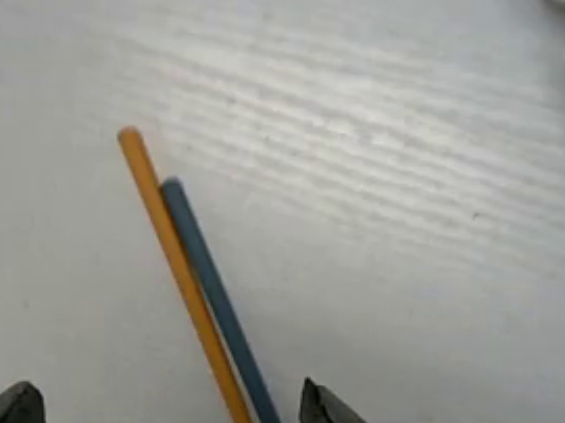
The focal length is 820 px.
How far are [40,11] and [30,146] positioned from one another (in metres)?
0.046

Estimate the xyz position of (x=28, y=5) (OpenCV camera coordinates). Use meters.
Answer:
(-0.088, -0.071, 0.284)

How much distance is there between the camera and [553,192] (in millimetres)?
271

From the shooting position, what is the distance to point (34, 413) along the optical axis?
0.454 feet

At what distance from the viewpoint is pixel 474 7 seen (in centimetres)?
27.5

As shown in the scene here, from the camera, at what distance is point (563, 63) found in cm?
27.3

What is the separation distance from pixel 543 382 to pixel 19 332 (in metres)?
0.178

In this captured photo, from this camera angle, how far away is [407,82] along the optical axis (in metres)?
0.275

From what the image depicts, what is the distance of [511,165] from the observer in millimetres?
272

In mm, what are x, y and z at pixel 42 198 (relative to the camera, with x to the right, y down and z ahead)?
(-84, -4, 281)

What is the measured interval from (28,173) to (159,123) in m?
0.049

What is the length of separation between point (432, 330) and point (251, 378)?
6.2 centimetres

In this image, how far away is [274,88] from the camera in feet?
0.911

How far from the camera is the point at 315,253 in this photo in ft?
0.900

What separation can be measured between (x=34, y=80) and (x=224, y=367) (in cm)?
11.9

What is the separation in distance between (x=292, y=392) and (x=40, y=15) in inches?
6.12

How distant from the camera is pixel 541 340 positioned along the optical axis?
268 millimetres

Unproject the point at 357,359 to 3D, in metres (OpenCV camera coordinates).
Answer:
(0.025, 0.050, 0.272)
